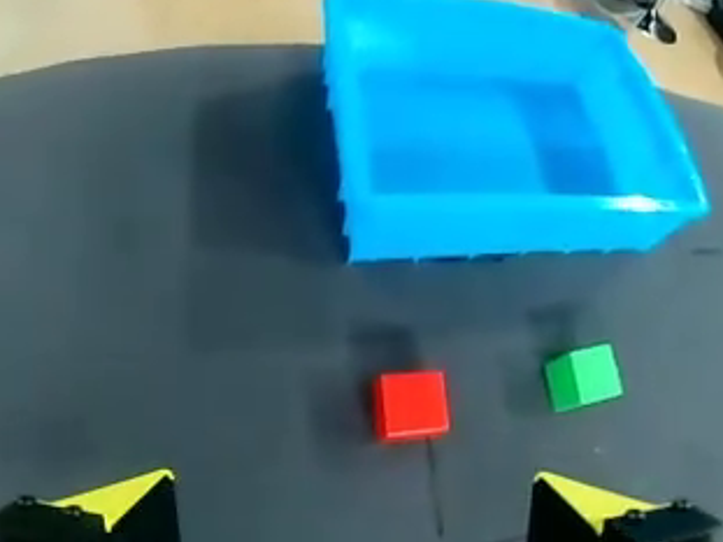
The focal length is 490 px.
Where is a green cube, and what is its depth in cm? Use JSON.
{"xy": [587, 373], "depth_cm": 23.6}
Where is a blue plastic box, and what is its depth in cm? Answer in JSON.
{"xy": [503, 129], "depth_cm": 31.9}
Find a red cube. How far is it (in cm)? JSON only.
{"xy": [410, 396], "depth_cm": 22.1}
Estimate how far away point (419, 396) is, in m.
0.222
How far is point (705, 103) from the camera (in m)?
0.396
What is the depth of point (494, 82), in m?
0.334
